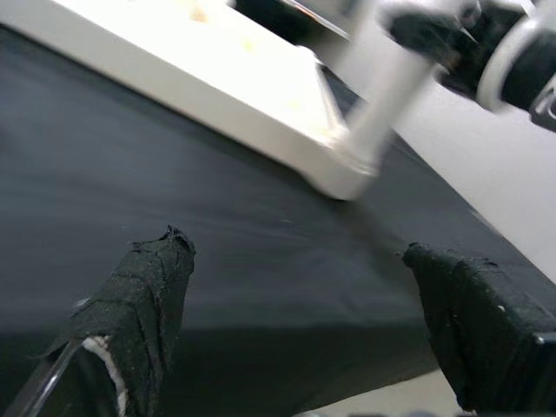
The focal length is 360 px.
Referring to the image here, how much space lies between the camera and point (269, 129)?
0.330 meters

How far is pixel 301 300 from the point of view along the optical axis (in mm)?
227

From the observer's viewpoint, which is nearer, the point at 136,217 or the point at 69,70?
the point at 136,217

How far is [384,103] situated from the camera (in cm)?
30.9

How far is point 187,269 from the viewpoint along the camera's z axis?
9.2 centimetres

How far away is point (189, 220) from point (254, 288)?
0.205ft

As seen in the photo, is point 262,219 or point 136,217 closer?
point 136,217

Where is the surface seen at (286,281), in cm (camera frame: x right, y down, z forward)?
(0.4, 4.8, 23.4)

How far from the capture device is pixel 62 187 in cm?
19.8

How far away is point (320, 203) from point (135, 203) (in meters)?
0.177

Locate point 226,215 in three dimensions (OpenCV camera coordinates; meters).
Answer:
(-0.040, 0.005, 0.256)

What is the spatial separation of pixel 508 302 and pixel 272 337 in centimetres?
15.1

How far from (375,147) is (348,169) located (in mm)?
33

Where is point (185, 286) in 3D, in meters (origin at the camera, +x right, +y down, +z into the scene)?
(-0.026, 0.021, 0.095)

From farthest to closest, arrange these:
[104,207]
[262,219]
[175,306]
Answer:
[262,219], [104,207], [175,306]

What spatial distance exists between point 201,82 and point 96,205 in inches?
6.10

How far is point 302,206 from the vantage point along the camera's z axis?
320mm

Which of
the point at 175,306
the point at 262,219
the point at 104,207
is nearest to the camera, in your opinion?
the point at 175,306

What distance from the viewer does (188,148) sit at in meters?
0.295

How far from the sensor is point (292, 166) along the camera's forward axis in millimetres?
350

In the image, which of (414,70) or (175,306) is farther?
(414,70)

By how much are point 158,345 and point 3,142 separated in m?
0.192

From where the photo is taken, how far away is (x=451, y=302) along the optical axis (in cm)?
8.3
